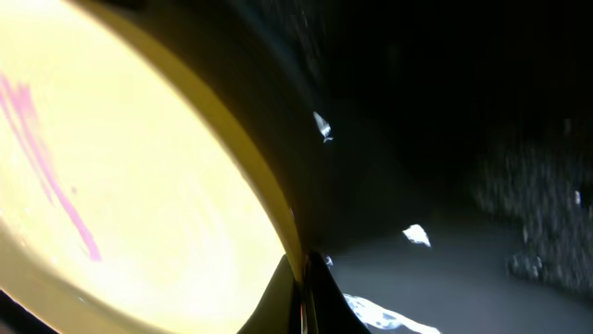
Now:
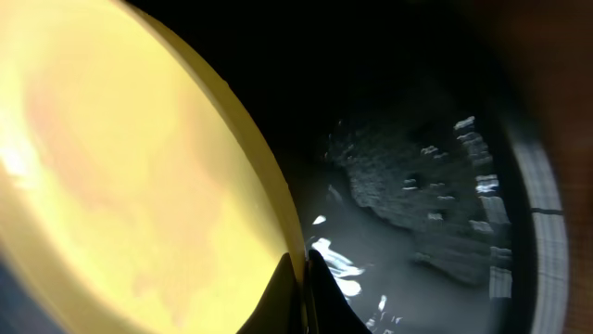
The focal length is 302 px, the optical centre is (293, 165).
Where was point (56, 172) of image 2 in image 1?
[31, 156]
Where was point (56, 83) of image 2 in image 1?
out of view
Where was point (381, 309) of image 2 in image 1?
out of view
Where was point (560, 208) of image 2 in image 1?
out of view
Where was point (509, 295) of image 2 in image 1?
out of view
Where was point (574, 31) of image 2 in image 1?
out of view
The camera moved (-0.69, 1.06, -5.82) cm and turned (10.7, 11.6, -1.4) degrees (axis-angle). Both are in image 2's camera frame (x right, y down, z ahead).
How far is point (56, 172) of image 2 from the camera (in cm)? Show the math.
In image 1: (31, 156)
Lens distortion: small
Without the rotation = (31, 156) rotated by (-10.7, -11.6, 1.4) degrees = (-106, 209)
Disparity in x = -106 - 56 = -162 px
Pixels from centre = -106 - 293 = -399 px
Depth = (focal length · move right - pixels from centre · move ahead) / disparity = (302 · (-0.69) - (-399) · (-5.82)) / (-162) = (-208.38 - 2322.18) / (-162) = -2530.56 / (-162) = 15.6 cm
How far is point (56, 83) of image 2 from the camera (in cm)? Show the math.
In image 1: out of view, so can't triangulate
Estimated depth ≈ 13.9 cm
